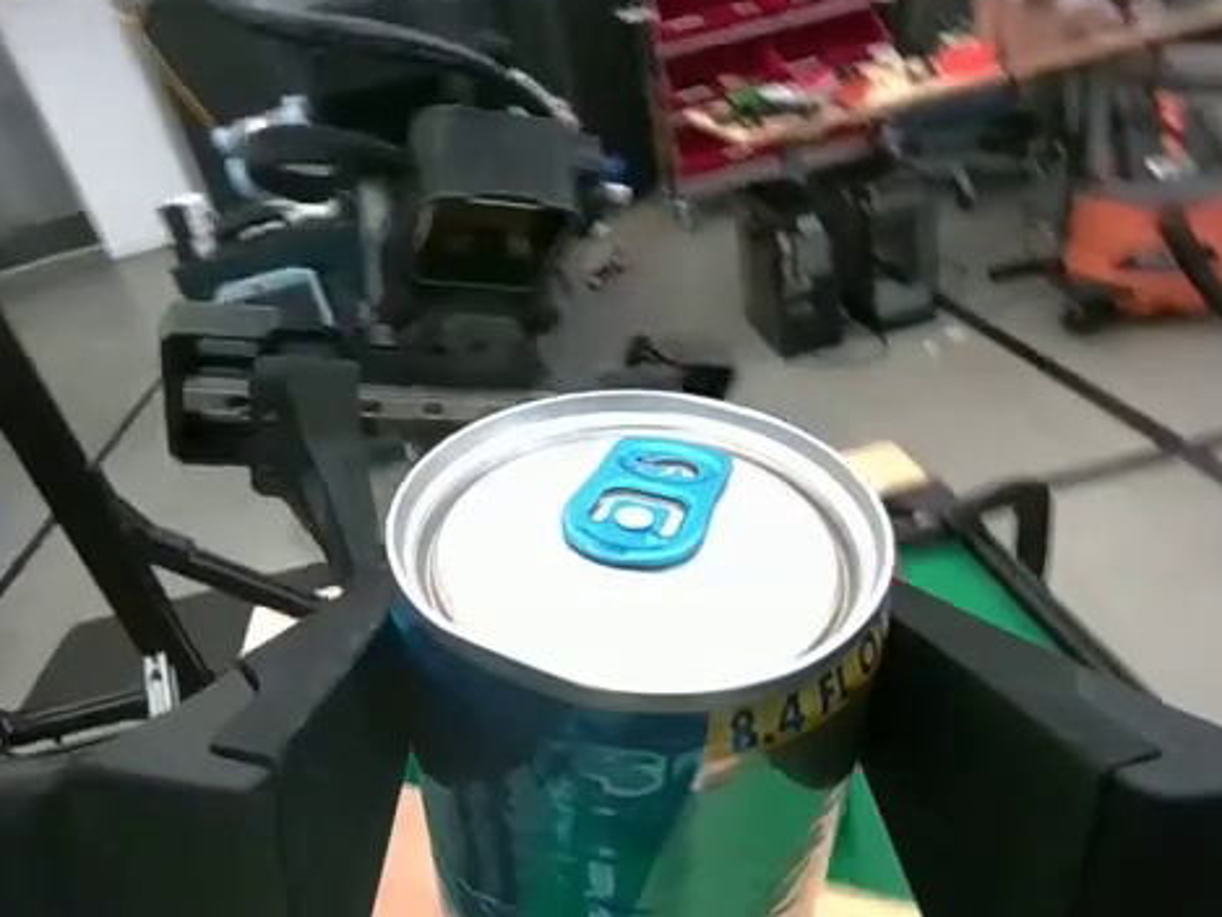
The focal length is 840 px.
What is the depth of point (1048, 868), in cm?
6.6
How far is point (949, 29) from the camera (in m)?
3.193
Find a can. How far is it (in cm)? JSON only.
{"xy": [644, 550], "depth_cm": 9.1}
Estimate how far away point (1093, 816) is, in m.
0.061
